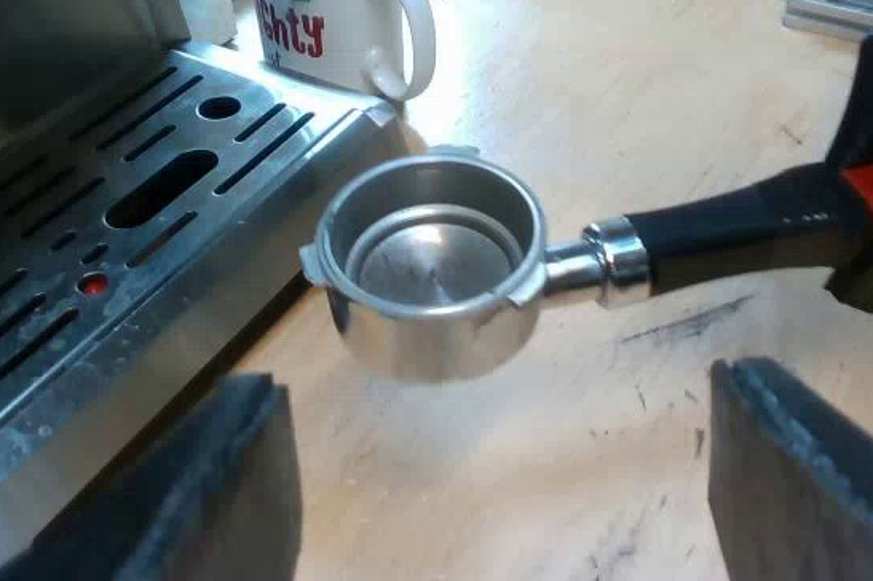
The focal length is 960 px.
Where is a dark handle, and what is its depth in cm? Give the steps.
Pixel: (798, 217)
Endpoints: (740, 188), (763, 268)
Apparent size = sqrt((763 - 740)^2 + (268 - 188)^2) = 83 px
Actual size: about 2.5 cm
Depth = focal length * actual size / apparent size = 960 * 2.5 / 83 = 28.9 cm
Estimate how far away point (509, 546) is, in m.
0.333
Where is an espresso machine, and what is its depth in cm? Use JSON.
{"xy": [150, 173], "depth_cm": 39.9}
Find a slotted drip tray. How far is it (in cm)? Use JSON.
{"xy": [75, 222], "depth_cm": 37.4}
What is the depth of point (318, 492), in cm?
34.9
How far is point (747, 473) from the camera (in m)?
0.106
